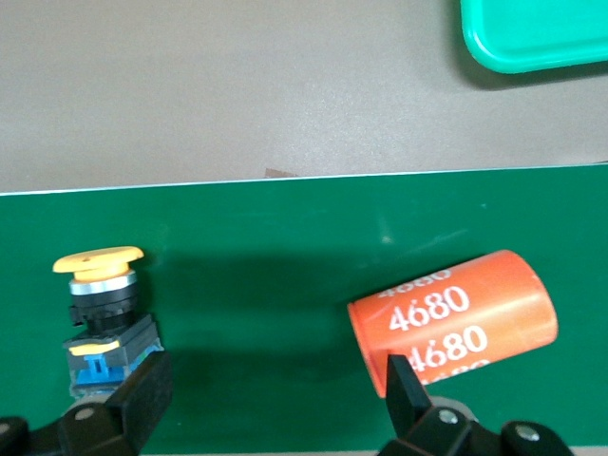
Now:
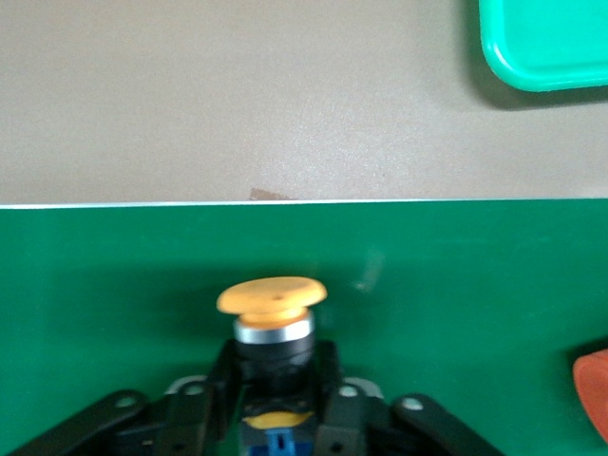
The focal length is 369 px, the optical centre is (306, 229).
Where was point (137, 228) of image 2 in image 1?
[176, 204]
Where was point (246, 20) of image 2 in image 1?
[255, 20]
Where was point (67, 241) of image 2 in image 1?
[122, 216]
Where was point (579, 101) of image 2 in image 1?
[555, 78]
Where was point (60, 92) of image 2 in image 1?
[98, 92]
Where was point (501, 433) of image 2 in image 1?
hidden
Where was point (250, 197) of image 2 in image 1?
[265, 176]
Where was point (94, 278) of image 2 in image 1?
[144, 245]
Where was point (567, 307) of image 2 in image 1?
[530, 257]
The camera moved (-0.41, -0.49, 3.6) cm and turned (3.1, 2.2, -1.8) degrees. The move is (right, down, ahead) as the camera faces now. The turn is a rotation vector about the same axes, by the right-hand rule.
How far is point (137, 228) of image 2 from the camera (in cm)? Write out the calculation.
In image 1: (176, 204)
Lens distortion: small
With the camera's turn undone = (176, 204) rotated by (-3.1, -2.2, 1.8) degrees = (161, 219)
Parallax in x = 161 - 137 = 24 px
Pixels from centre = 161 - 306 = -145 px
Depth = (focal length * move right - pixels from centre * move ahead) / parallax = (369 * (-0.41) - (-145) * 3.6) / 24 = (-151.29 - (-522)) / 24 = 370.71 / 24 = 15.4 cm
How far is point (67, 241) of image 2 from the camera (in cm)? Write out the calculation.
In image 1: (122, 216)
Lens distortion: small
With the camera's turn undone = (122, 216) rotated by (-3.1, -2.2, 1.8) degrees = (104, 230)
Parallax in x = 104 - 67 = 37 px
Pixels from centre = 104 - 306 = -202 px
Depth = (focal length * move right - pixels from centre * move ahead) / parallax = (369 * (-0.41) - (-202) * 3.6) / 37 = (-151.29 - (-727.2)) / 37 = 575.91 / 37 = 15.6 cm
